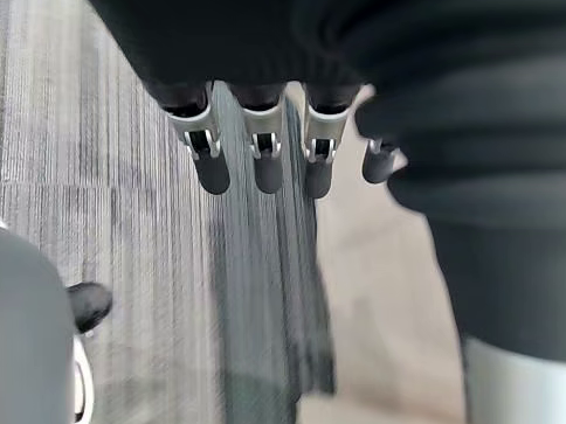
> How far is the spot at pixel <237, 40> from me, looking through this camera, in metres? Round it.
Close to 0.07 m.
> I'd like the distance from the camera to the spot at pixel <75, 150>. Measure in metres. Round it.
The camera is 0.60 m from the spot at pixel <75, 150>.
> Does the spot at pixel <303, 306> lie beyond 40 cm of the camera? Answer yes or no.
Yes
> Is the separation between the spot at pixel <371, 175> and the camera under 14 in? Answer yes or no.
Yes
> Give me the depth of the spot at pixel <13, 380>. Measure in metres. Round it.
Close to 0.14 m.
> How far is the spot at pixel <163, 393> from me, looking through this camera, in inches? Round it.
It's roughly 22 in from the lens.
